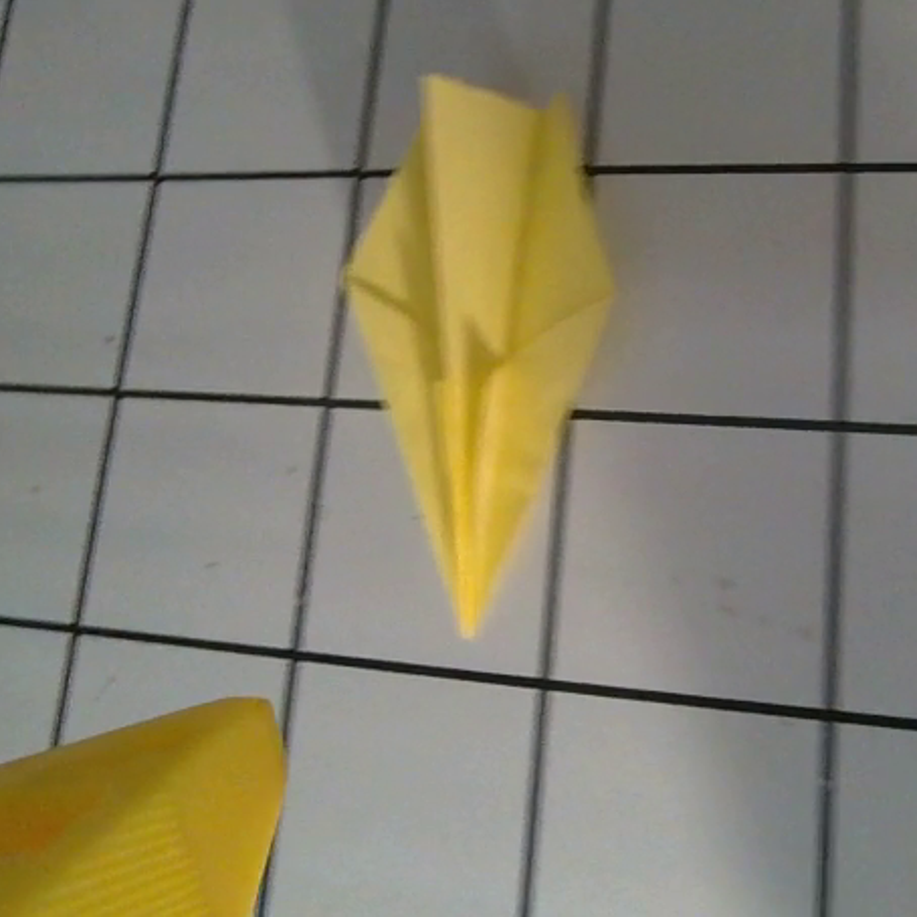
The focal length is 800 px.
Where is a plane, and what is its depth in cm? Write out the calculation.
Pixel: (475, 352)
Endpoints: (350, 303), (576, 391)
Size in the image = √((576 − 350)² + (391 − 303)²) = 243 px
Actual size ≈ 9.1 cm
Depth = focal length × actual size / size in the image = 800 × 9.1 / 243 = 30.0 cm
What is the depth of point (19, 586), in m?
0.335
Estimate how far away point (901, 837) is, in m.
0.260
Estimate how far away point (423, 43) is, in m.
0.344
